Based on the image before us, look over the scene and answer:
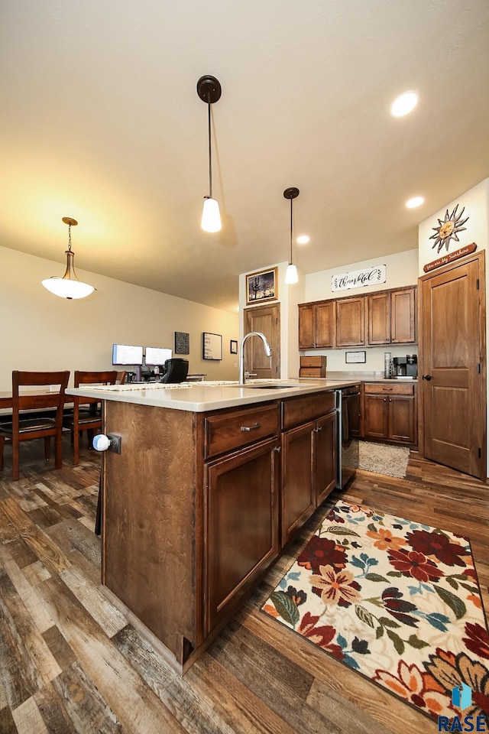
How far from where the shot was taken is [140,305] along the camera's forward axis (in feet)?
17.5

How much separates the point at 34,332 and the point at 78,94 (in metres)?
3.39

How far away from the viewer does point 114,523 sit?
1103 millimetres

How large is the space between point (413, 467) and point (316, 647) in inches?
93.5

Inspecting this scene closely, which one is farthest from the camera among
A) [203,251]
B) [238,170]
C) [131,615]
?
[203,251]

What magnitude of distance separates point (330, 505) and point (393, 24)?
2871 millimetres

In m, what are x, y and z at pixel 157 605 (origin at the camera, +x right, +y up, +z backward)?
(-0.32, -0.87, -0.94)

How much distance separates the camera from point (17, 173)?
89.9 inches

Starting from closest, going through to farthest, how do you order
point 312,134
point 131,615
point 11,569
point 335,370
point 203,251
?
point 131,615 → point 11,569 → point 312,134 → point 203,251 → point 335,370

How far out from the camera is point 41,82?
1.55m

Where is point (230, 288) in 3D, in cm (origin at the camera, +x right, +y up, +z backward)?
(-30, 168, -551)

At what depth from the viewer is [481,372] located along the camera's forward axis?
2.46m

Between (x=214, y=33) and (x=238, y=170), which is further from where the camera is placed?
(x=238, y=170)

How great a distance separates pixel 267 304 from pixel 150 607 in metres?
4.05

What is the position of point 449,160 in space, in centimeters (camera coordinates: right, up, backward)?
(172, 173, -215)

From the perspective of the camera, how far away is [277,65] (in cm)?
147

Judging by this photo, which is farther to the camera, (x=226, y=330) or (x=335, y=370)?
(x=226, y=330)

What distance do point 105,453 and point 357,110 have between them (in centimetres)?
257

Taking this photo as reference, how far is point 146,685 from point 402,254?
4.89 meters

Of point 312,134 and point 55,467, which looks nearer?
point 312,134

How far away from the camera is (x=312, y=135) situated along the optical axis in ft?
6.26

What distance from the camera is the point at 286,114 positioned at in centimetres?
175

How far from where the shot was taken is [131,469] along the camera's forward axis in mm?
1022
